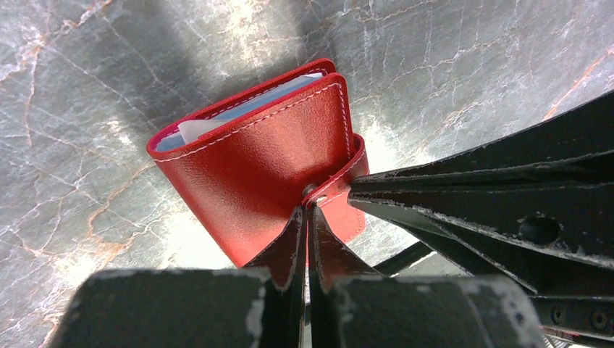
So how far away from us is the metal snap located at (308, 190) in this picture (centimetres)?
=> Maybe 14.0cm.
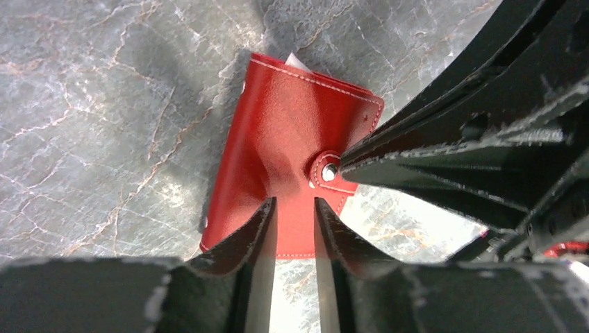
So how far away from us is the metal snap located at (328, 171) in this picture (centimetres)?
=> Maybe 15.8cm.
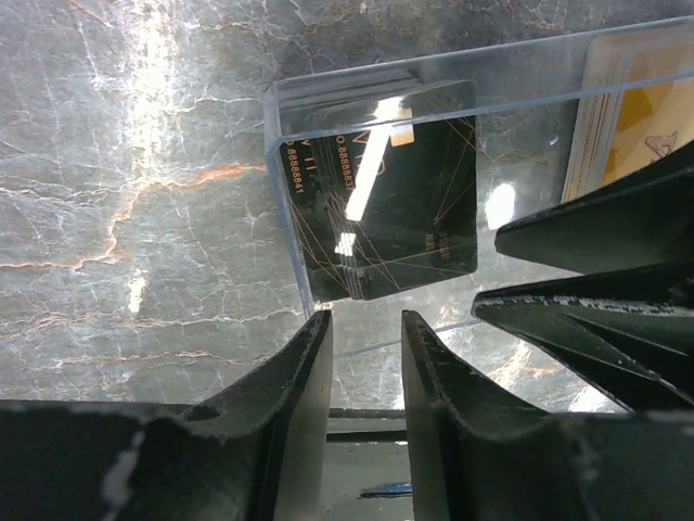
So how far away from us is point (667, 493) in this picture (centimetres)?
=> Maybe 2.9cm.
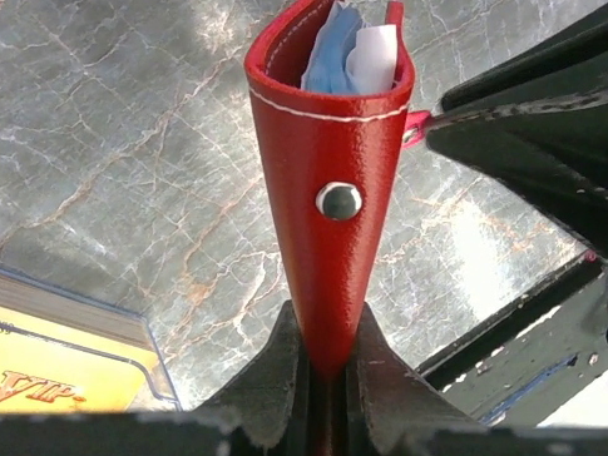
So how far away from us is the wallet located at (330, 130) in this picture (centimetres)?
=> Maybe 6.9cm.
